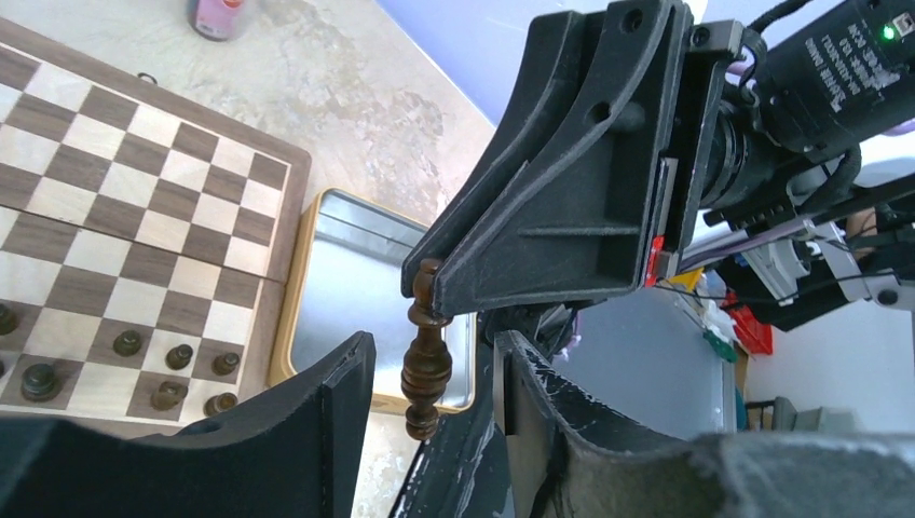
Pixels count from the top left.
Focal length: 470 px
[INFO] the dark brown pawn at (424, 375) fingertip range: 0.5 inches
